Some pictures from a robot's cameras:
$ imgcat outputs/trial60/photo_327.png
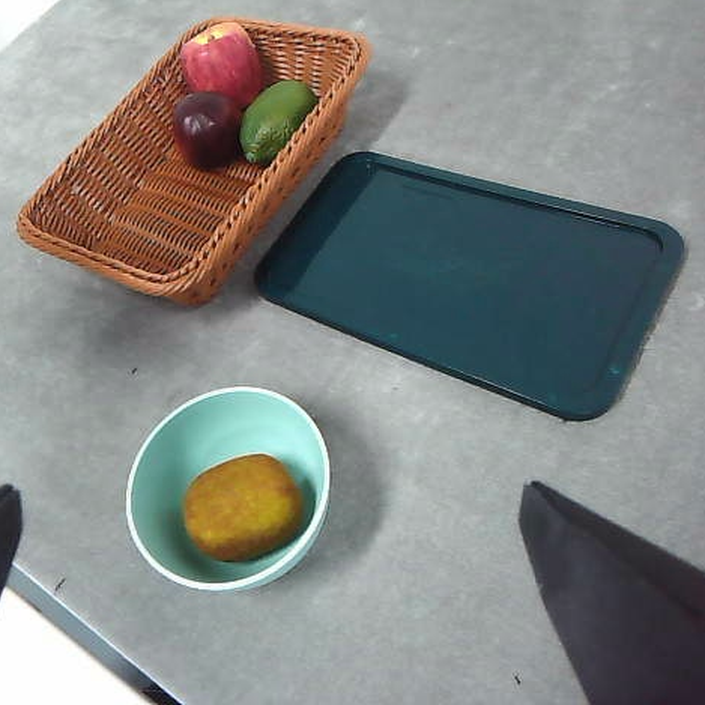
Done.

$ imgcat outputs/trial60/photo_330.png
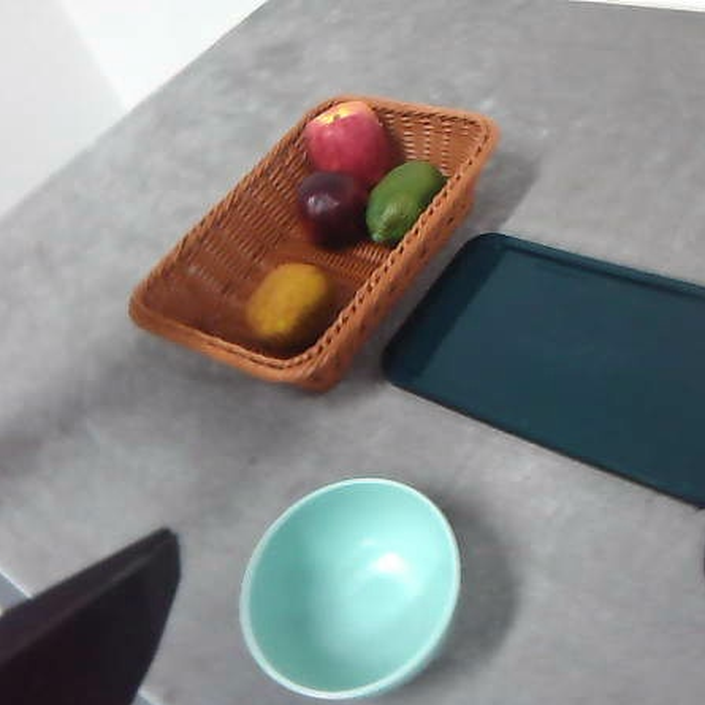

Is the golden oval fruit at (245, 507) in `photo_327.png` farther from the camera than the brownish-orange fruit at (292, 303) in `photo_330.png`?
no
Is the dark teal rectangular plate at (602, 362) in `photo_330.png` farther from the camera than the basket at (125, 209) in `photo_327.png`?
no
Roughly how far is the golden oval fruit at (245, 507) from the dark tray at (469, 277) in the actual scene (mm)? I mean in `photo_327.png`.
approximately 228 millimetres
